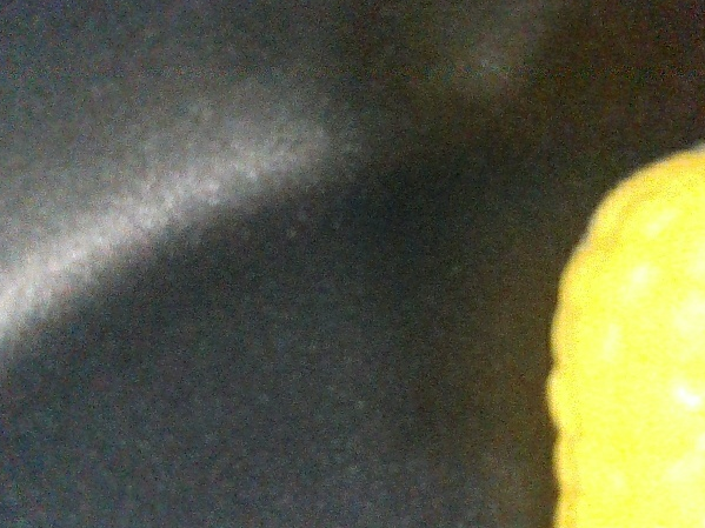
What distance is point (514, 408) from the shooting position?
0.064 m

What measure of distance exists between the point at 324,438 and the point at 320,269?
1.5 cm

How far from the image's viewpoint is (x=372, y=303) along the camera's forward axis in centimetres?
6.5

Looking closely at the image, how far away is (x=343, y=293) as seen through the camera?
6.5 centimetres

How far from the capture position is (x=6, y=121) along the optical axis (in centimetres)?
5.4

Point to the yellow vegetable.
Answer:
(643, 363)

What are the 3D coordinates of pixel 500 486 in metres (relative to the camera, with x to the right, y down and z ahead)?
(0.013, 0.020, 0.064)

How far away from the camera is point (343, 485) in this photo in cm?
6.4

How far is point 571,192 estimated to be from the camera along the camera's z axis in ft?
0.211

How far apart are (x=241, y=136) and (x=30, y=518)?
1.55 inches

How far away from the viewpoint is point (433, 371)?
0.064 m

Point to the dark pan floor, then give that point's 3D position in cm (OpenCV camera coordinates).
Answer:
(266, 339), at (-0.8, 0.7, 6.5)

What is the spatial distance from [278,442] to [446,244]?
24mm

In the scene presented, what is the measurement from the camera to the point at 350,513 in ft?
0.211

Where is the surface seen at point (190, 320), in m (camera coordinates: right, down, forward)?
(-0.015, 0.005, 0.065)
